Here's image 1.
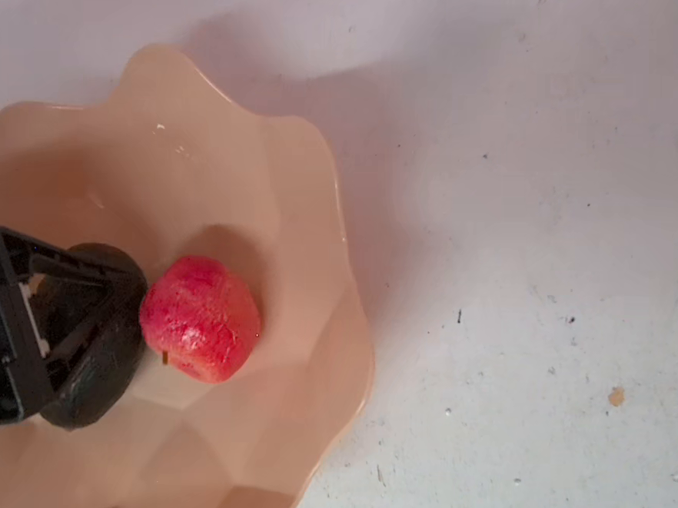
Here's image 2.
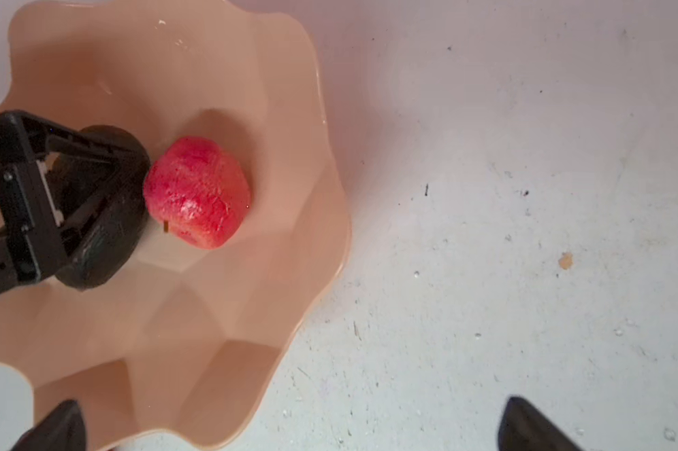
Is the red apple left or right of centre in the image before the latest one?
left

